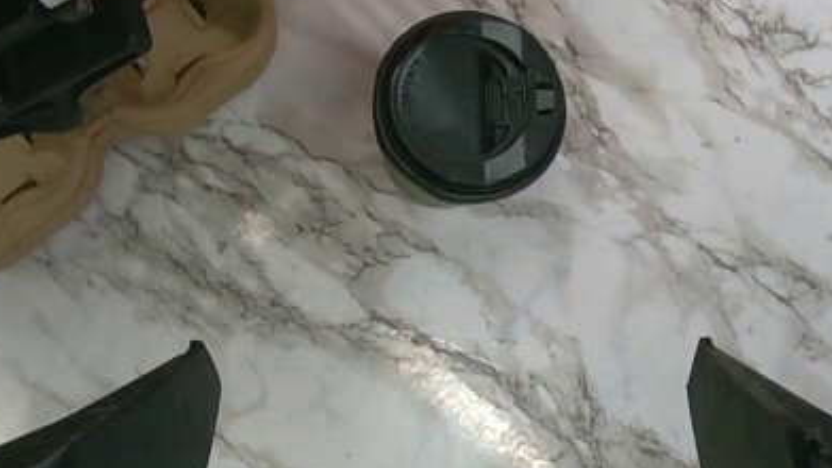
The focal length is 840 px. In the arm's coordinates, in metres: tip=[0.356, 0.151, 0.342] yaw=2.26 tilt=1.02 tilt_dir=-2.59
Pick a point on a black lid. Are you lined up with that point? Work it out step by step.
Black lid: pixel (471, 115)
Spot straight below the gripper: (348, 372)
Gap right in the picture ≈ 0.047 m
Gap up in the picture ≈ 0.113 m
Picture right, in the arm's axes = (cos(yaw), sin(yaw)) = (cos(2.26), sin(2.26)) = (-0.636, 0.772)
Picture up, in the arm's axes = (-sin(yaw), cos(yaw)) = (-0.772, -0.636)
Move = gap right × picture right + gap up × picture up = 0.047 × (-0.636, 0.772) + 0.113 × (-0.772, -0.636) = (-0.117, -0.036) m
New position = tip + move = (0.356, 0.151) + (-0.117, -0.036) = (0.239, 0.115) m
Length of the move = √((-0.117)² + (-0.036)²) = 0.122 m
Lined up (within 0.02 m)? 0.122 ≥ 0.02, so no
